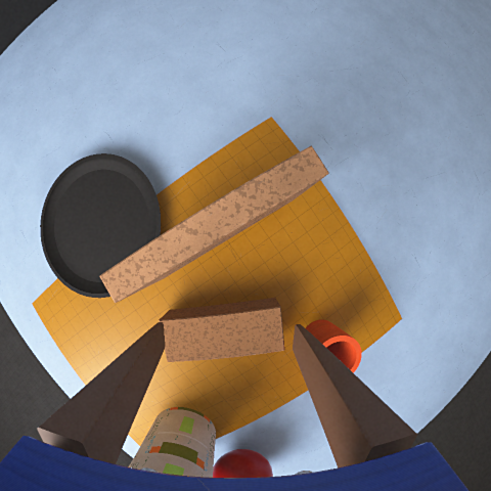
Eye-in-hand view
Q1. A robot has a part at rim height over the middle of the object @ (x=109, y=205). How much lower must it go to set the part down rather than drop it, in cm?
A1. About 0.9 centimeters

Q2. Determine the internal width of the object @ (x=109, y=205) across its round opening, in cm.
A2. About 13.4 centimeters

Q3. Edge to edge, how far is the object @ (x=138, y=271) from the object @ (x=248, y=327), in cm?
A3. About 3.0 centimeters

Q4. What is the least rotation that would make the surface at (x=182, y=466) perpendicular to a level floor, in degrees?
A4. About 2°

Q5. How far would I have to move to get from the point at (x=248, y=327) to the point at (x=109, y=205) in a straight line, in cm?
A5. About 17.2 centimeters

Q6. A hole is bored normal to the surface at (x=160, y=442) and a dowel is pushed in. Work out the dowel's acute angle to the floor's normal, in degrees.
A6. About 88°

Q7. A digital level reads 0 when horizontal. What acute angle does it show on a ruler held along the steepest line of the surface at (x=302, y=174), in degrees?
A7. About 0°

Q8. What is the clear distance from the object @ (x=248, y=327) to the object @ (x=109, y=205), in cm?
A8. About 3.9 centimeters

